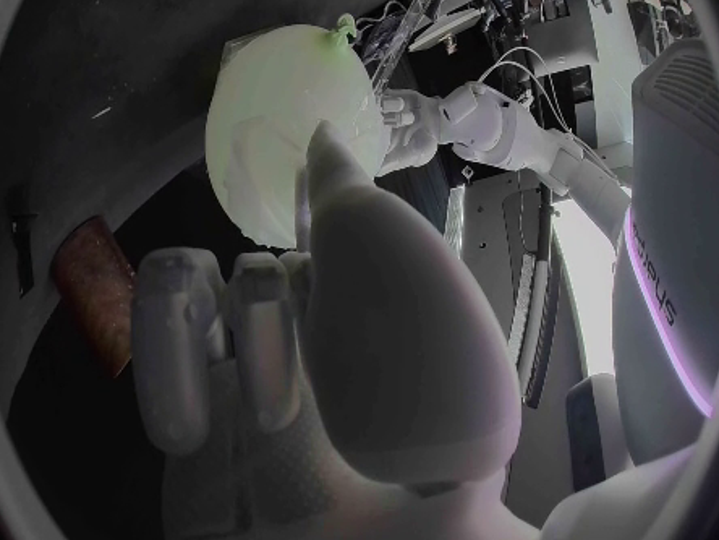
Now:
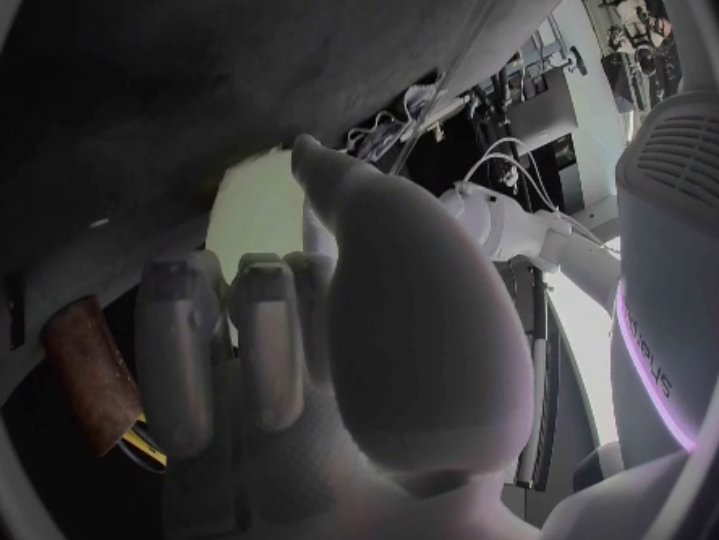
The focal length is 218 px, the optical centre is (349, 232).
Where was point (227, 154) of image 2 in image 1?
[230, 31]
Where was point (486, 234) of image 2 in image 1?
[497, 137]
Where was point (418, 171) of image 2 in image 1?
[426, 82]
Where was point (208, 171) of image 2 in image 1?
[209, 51]
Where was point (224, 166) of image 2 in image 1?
[226, 46]
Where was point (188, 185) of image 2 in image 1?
[189, 69]
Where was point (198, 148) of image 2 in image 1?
[200, 19]
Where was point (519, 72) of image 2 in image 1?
out of view
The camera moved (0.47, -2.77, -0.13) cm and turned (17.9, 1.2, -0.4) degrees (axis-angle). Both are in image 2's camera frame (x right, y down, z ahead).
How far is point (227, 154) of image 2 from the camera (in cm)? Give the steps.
Match in image 1: (230, 31)
Lens distortion: too large to triangulate
Depth ≈ 14.7 cm
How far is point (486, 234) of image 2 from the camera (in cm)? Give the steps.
Match in image 1: (497, 137)
Lens distortion: too large to triangulate
Depth ≈ 34.6 cm
